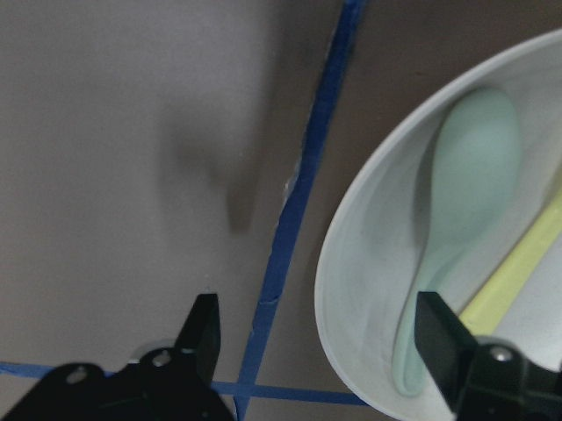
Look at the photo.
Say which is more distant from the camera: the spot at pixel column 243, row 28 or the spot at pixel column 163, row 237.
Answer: spot at pixel column 163, row 237
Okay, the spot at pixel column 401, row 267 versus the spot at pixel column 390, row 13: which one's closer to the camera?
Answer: spot at pixel column 390, row 13
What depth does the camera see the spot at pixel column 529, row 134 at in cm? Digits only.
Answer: 17.0
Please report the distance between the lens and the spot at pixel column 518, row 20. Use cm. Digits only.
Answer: 14.8
